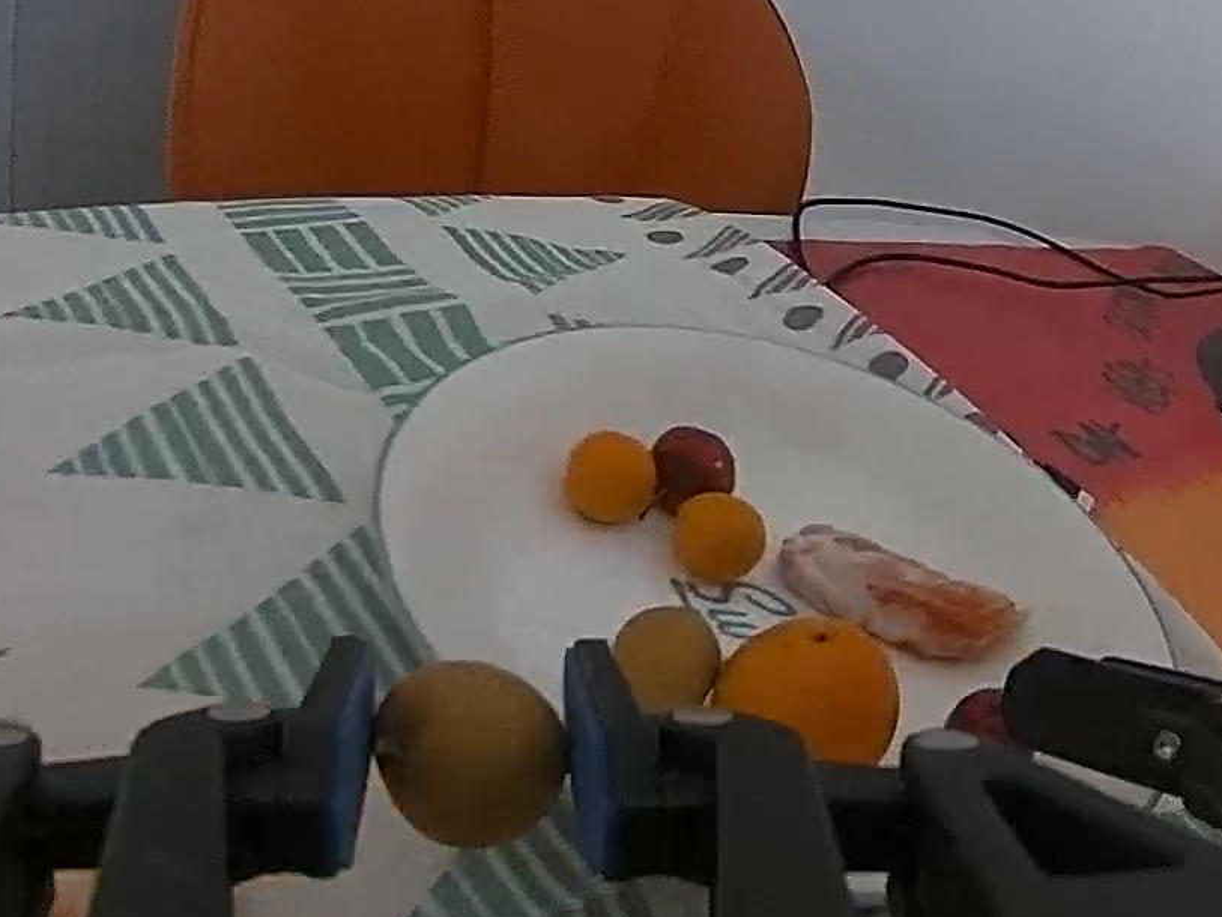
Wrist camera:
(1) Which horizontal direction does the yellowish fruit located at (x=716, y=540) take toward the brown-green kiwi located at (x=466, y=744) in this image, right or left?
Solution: Left
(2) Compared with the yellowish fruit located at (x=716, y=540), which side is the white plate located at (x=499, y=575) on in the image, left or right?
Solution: Left
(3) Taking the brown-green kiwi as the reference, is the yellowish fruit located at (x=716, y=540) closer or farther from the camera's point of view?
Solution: Farther
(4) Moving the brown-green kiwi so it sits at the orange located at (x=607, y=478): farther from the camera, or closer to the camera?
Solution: Farther
